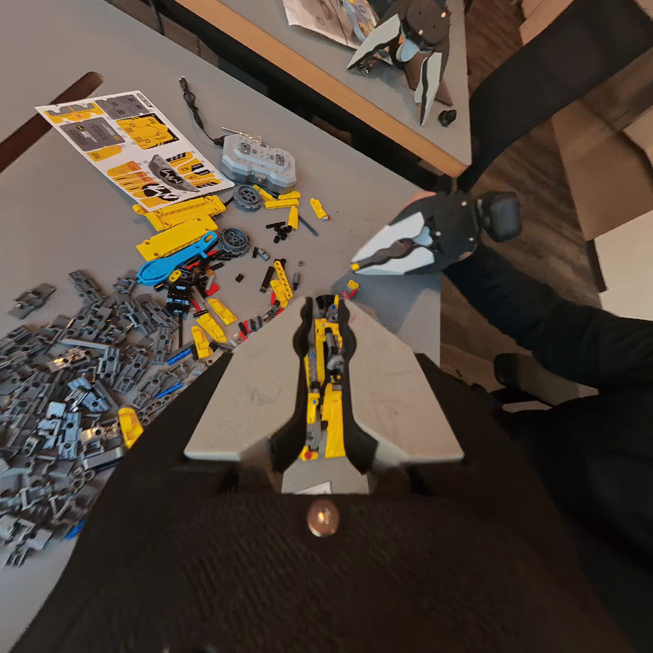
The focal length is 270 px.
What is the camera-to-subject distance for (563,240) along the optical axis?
2426mm

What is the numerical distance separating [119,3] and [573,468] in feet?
6.239

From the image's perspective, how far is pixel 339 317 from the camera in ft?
0.414

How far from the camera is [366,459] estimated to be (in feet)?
0.236

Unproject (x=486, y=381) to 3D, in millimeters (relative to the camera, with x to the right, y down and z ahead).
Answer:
(845, 289, 1443)

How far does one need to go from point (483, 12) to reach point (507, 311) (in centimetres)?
594.4

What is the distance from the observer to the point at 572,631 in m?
0.039

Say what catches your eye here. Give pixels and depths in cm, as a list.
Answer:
- grey hub block (257, 164): 38.2 cm
- sticker sheet (134, 148): 35.3 cm
- yellow model (319, 374): 28.7 cm

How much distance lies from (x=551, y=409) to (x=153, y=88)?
2.556 ft

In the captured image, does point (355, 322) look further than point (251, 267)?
No

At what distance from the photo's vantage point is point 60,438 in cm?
22.8

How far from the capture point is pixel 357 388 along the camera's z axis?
0.081 metres

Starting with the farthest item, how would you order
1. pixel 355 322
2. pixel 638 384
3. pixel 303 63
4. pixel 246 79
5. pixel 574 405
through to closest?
pixel 246 79
pixel 303 63
pixel 574 405
pixel 638 384
pixel 355 322

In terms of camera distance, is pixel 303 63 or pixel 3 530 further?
pixel 303 63

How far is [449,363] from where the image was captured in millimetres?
1374

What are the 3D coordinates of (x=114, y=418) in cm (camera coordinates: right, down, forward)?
(-18.9, 8.2, 24.5)

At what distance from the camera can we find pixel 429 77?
47.3cm

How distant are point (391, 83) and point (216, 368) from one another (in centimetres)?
66.6
